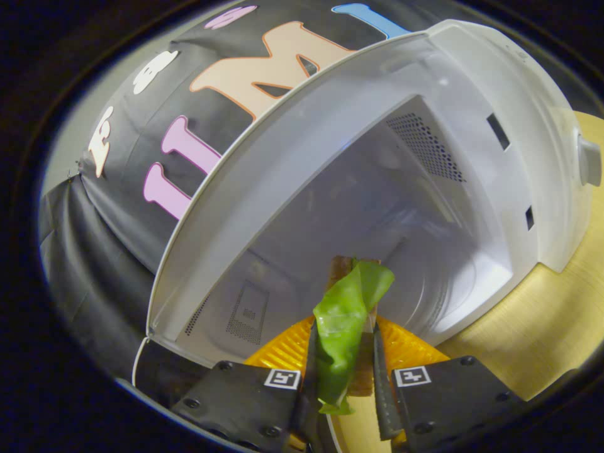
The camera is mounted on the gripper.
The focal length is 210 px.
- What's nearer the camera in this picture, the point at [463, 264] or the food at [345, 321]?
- The food at [345, 321]
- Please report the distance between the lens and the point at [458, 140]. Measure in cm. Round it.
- Roughly 7 cm
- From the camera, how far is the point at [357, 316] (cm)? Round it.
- Roughly 9 cm
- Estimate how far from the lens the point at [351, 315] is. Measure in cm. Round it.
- Roughly 9 cm
